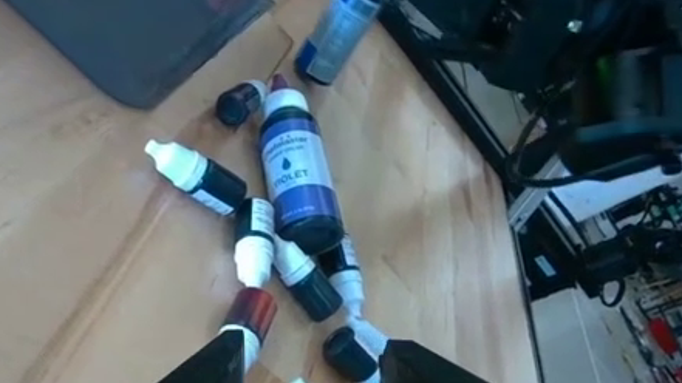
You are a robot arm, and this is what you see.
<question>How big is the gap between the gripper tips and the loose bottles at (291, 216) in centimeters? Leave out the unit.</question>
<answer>13.7</answer>
